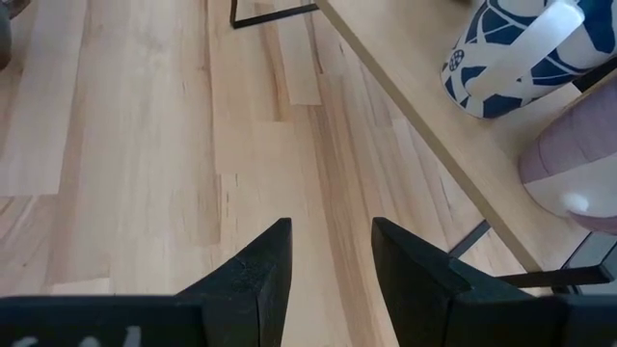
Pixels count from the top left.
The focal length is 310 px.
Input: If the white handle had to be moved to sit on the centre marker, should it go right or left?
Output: left
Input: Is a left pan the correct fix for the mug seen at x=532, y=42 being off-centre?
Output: no
